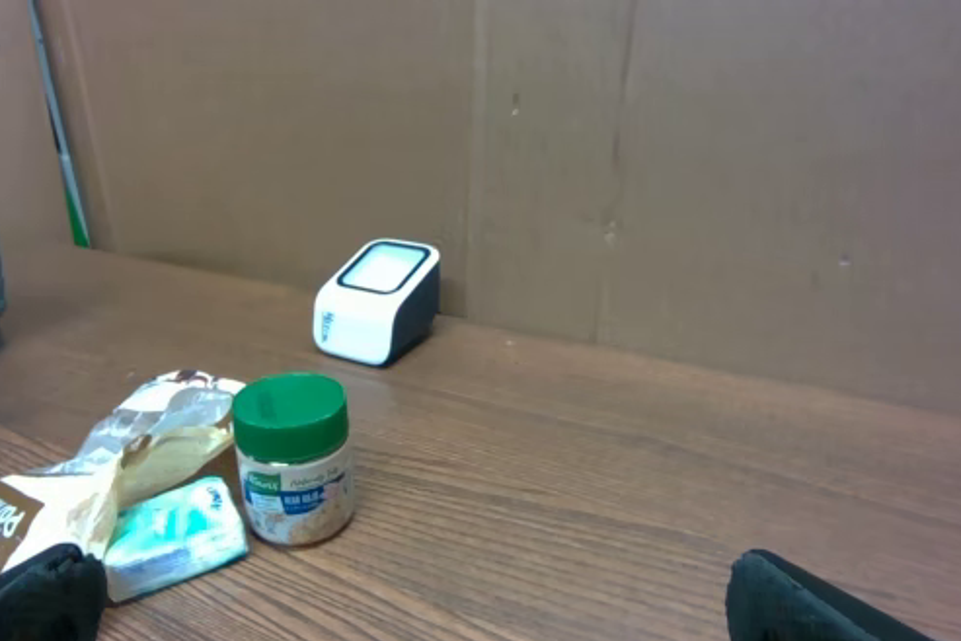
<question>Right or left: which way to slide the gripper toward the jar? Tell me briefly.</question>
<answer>Hmm, left.</answer>
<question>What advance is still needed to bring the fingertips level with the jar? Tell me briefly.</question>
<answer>0.22 m forward.</answer>
